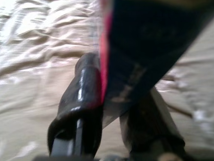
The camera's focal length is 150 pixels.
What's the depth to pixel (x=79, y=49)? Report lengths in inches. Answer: Approximately 14.6 inches
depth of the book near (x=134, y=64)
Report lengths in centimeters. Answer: Approximately 5.4 centimeters
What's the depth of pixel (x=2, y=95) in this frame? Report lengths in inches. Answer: Approximately 12.5 inches
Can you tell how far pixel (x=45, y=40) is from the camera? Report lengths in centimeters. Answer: Approximately 40.4 centimeters
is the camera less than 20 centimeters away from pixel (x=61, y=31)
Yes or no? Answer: No
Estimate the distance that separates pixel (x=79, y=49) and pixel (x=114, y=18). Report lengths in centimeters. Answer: Approximately 34.1 centimeters
